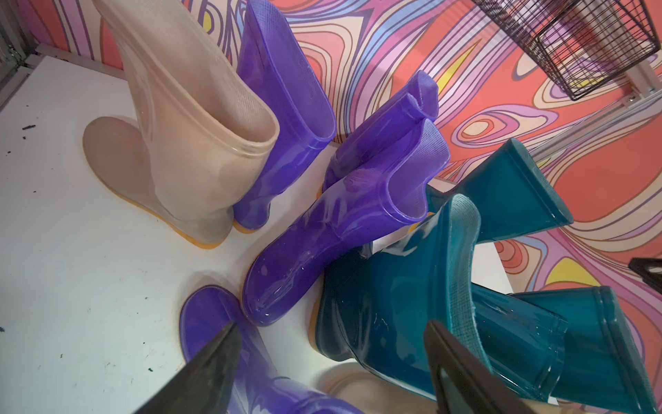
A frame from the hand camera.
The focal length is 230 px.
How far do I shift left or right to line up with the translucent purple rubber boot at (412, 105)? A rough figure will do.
Right 10 centimetres.
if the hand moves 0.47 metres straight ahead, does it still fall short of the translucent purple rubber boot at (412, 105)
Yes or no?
No.
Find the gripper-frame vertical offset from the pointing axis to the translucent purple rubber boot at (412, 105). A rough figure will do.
Up 6 centimetres.
